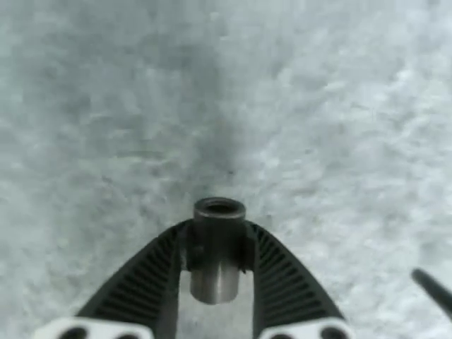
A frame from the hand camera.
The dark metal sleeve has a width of 16 mm.
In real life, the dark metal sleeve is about 38 mm long.
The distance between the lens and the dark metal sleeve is 110 mm.
